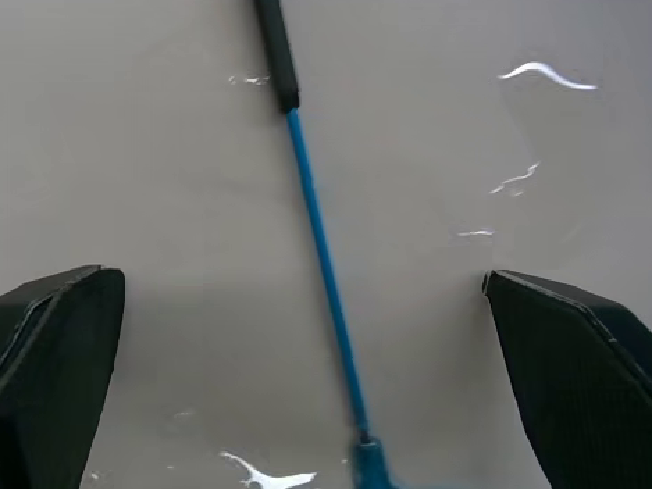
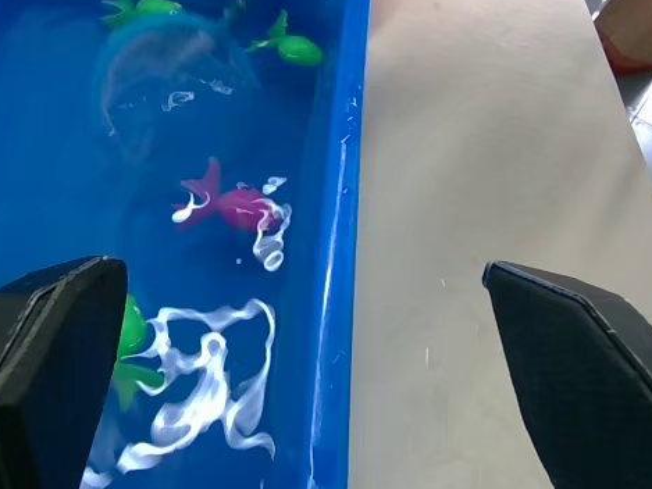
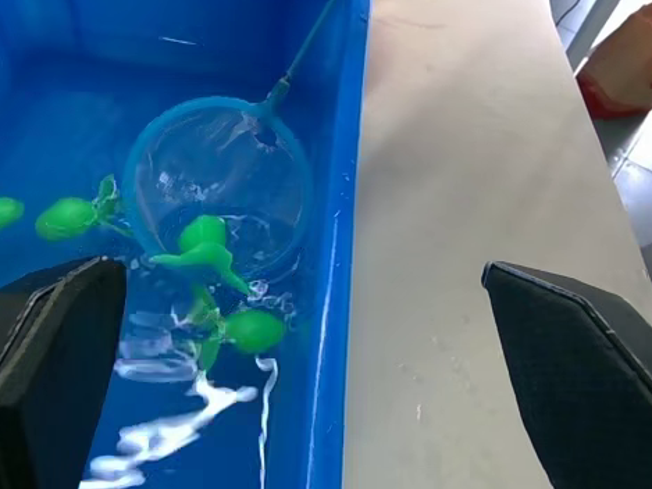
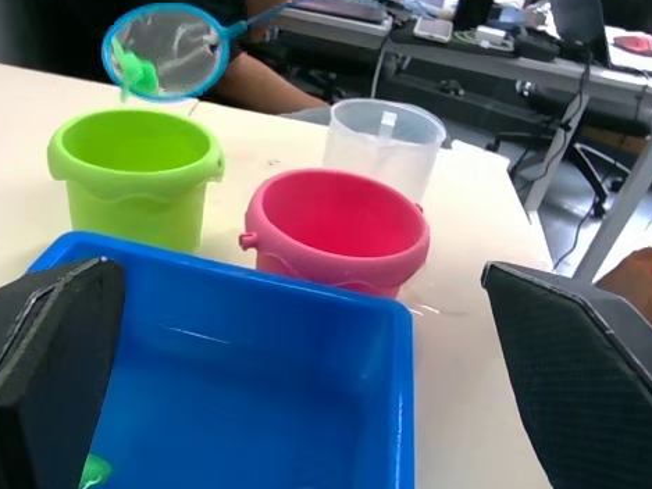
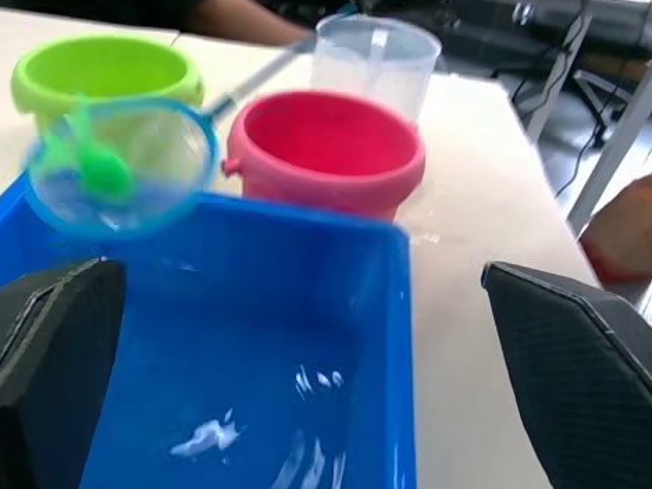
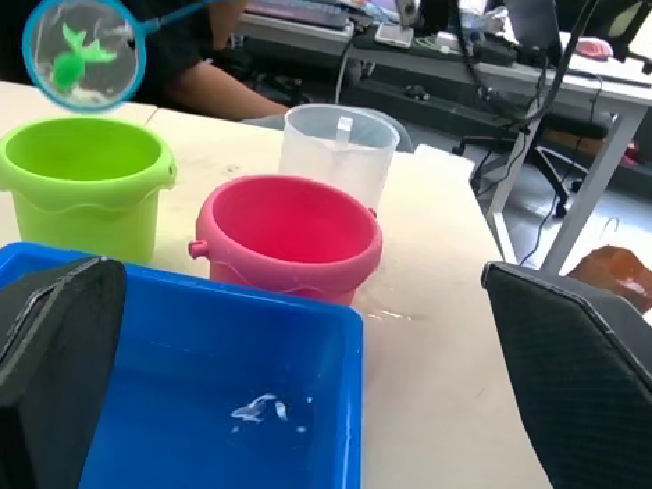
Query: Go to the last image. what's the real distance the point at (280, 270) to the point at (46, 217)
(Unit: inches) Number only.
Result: 5.8
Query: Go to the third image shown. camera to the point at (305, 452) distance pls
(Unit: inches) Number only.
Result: 4.6
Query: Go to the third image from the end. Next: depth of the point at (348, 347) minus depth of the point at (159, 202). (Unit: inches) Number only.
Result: -1.9
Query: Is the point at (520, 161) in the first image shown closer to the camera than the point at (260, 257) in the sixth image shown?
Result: yes
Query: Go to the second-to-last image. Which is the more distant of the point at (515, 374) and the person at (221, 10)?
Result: person at (221, 10)
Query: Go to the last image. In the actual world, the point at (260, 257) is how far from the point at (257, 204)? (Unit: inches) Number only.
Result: 3.5
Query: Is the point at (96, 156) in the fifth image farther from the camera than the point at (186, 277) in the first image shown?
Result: yes
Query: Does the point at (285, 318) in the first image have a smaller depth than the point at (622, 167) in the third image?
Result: yes
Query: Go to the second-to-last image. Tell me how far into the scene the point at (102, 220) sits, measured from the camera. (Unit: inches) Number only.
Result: 8.3
